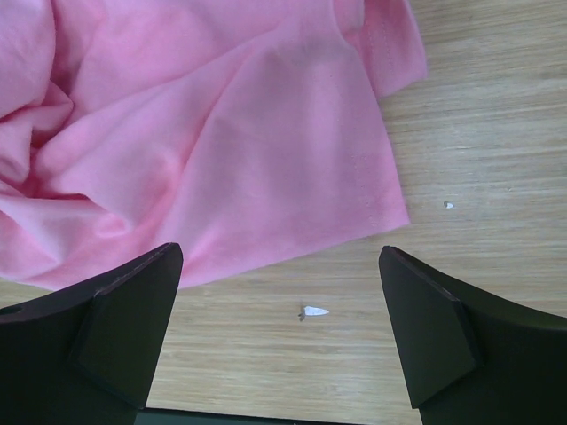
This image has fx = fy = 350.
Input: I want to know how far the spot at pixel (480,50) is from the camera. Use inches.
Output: approx. 6.4 in
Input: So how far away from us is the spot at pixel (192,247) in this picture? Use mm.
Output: approx. 225 mm
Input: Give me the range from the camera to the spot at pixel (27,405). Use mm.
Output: approx. 67 mm
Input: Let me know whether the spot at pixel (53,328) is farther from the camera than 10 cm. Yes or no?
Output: no
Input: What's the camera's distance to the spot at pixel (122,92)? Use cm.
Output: approx. 20.2 cm
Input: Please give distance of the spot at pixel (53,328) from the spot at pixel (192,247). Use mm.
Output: approx. 157 mm
